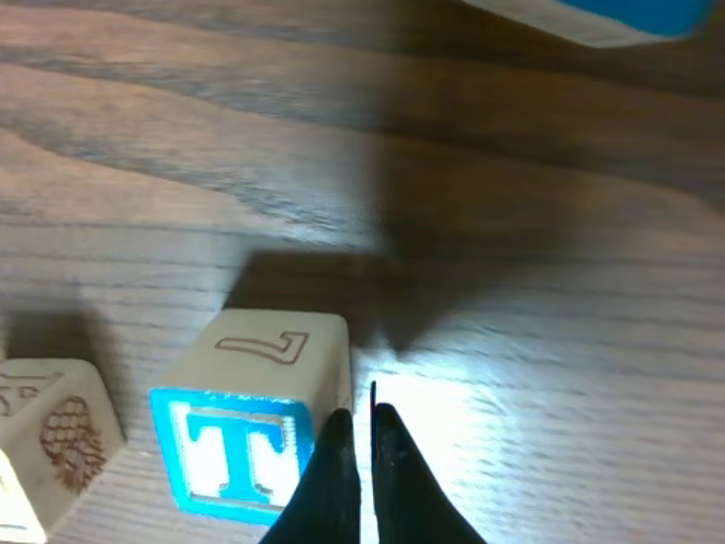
Can you tell how far the spot at pixel <71, 182> is from the camera? Reply in plain English.
10.6 cm.
Distance between the spot at pixel <182, 274> and the spot at pixel <695, 358> please
Reply in plain English.
Looks like 10.8 cm.
The spot at pixel <660, 222> — depth? Reply in plain English.
It's roughly 8.8 cm from the lens.
Given 4 cm, is the spot at pixel <695, 358> nearer the camera than that?
No
At what distance from the camera does the spot at pixel <203, 77> appear? Reply in plain English.
Close to 9.2 cm.
What's the distance to the spot at pixel <41, 135> from the camera position? Reply in plain English.
About 10.3 cm from the camera.
